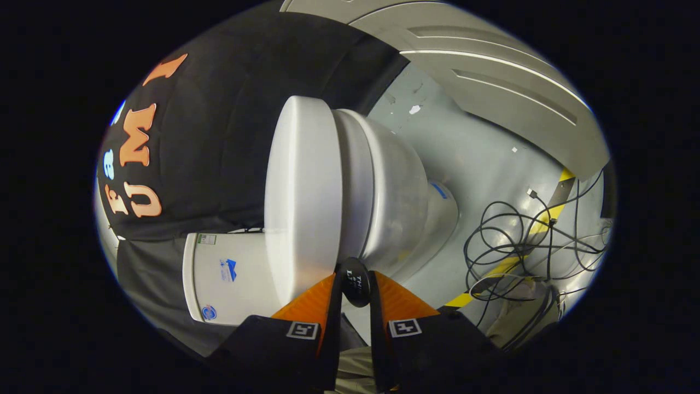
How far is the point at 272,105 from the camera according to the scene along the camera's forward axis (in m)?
0.573

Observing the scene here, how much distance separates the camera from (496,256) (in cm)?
26.1

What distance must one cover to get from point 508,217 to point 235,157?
3.332ft

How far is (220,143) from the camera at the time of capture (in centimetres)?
59.0

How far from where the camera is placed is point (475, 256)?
0.995ft

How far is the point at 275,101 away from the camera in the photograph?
1.848 ft

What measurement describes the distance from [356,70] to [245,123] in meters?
0.532

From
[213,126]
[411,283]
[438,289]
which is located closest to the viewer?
[438,289]

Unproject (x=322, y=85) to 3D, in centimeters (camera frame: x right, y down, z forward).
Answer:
(-13.6, -56.3, 57.7)

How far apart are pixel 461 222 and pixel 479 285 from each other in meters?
0.169

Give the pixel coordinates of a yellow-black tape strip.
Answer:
[547,219]

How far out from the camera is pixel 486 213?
0.296 meters

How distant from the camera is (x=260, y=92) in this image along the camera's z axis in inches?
19.57

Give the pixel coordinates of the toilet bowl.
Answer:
(391, 197)

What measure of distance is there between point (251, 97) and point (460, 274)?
94.9cm

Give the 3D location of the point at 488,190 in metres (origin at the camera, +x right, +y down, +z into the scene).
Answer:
(0.279, -0.034, 0.300)

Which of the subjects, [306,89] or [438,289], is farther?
[306,89]

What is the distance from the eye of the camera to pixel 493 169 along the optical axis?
0.950 feet

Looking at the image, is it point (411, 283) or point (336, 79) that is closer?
point (411, 283)
